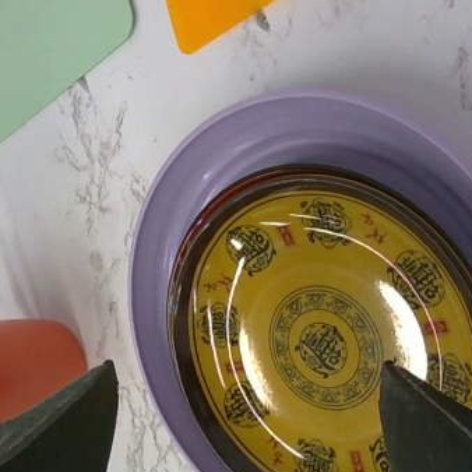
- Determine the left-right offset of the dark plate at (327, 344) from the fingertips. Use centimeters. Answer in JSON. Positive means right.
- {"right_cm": 3.3}
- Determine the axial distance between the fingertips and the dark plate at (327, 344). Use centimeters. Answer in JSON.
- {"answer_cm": 5.6}
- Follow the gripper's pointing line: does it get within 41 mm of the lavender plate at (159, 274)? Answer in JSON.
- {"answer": false}
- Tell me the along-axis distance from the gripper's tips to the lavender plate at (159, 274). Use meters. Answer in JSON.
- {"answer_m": 0.113}
